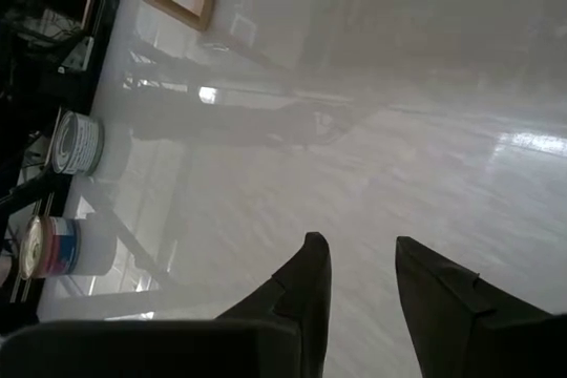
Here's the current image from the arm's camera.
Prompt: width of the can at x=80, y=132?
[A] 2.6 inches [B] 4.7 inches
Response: [A]

